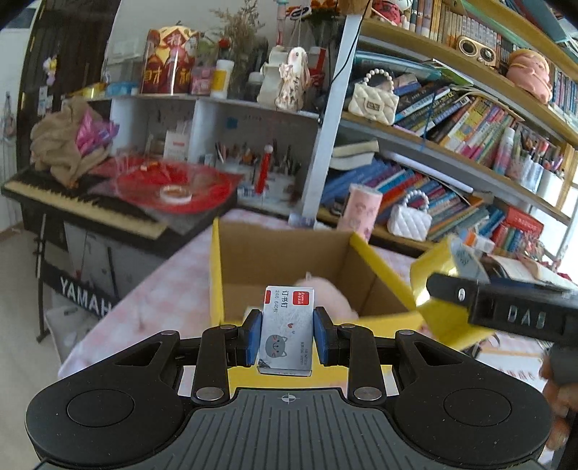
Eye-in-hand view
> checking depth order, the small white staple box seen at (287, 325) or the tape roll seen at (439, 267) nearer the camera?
small white staple box
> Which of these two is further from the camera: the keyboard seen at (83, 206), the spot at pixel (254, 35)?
spot at pixel (254, 35)
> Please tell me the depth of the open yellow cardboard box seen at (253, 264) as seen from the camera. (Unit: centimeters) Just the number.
42.8
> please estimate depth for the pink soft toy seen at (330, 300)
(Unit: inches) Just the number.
13.8
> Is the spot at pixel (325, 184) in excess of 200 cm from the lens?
no
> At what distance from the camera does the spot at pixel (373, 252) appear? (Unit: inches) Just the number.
15.7
